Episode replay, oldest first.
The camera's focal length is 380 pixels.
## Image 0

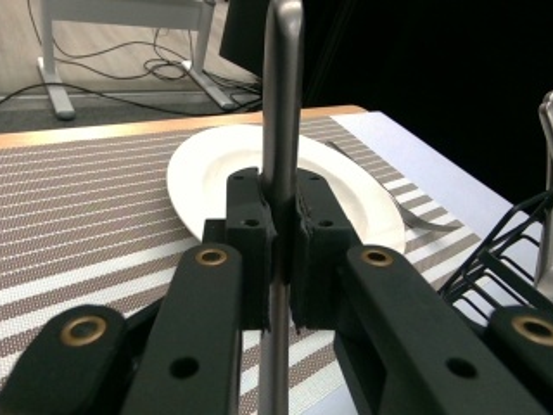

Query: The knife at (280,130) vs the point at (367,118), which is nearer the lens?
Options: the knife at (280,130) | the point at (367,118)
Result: the knife at (280,130)
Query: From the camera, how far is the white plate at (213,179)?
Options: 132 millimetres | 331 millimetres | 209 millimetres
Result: 331 millimetres
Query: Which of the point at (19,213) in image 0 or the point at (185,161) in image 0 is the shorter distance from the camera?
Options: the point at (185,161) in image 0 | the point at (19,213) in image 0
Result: the point at (19,213) in image 0
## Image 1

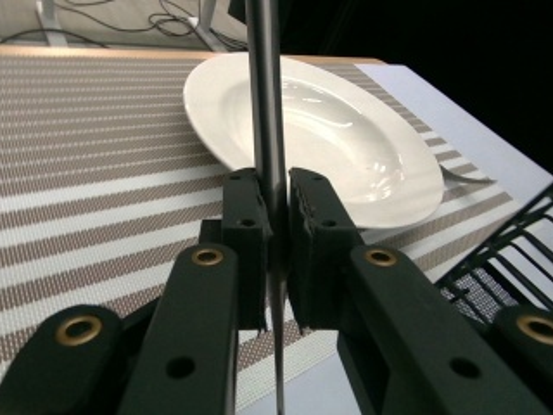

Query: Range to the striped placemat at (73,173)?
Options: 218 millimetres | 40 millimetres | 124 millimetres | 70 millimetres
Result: 218 millimetres
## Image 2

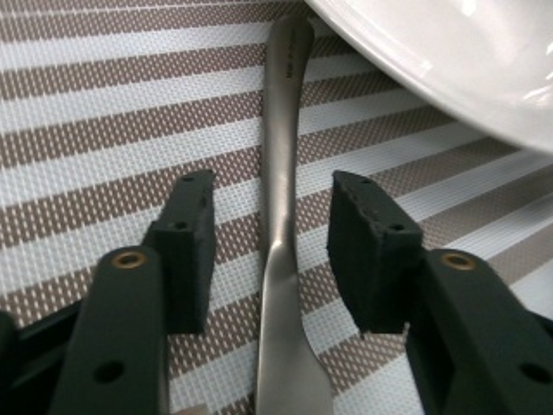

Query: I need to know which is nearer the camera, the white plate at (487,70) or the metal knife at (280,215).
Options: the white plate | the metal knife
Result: the metal knife
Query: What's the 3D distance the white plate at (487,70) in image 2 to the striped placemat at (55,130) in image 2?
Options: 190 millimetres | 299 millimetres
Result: 190 millimetres
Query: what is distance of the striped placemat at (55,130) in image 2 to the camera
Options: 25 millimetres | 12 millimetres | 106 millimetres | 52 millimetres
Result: 106 millimetres
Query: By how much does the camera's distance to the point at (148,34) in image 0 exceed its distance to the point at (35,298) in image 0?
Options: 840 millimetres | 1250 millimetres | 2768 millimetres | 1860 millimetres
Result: 1860 millimetres
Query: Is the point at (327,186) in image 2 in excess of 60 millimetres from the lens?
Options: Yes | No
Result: Yes
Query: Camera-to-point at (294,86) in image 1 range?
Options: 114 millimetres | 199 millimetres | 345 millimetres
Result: 345 millimetres
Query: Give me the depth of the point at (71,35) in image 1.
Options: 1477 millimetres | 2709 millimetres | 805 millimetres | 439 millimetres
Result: 1477 millimetres
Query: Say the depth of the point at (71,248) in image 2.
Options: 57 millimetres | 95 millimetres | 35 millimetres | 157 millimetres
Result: 95 millimetres
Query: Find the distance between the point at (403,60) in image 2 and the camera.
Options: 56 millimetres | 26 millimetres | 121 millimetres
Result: 121 millimetres
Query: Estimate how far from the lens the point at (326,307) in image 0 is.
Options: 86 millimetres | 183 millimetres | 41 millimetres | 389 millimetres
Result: 86 millimetres
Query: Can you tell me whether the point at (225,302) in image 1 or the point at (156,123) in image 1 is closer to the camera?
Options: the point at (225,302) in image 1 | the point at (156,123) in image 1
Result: the point at (225,302) in image 1
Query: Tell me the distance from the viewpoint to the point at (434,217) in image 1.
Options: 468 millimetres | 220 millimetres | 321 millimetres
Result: 321 millimetres
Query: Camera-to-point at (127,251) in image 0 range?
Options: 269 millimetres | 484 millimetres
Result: 269 millimetres
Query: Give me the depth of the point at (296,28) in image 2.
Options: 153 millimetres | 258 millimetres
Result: 153 millimetres
